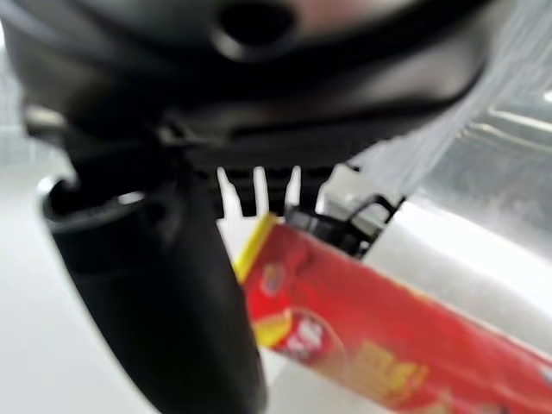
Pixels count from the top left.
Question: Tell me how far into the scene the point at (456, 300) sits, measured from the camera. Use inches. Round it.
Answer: 11

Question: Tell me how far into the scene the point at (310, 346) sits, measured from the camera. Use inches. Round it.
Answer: 5

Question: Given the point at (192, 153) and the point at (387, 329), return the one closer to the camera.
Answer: point at (192, 153)

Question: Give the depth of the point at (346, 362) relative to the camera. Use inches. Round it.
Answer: 5

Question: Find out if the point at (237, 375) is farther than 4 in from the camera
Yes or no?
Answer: no

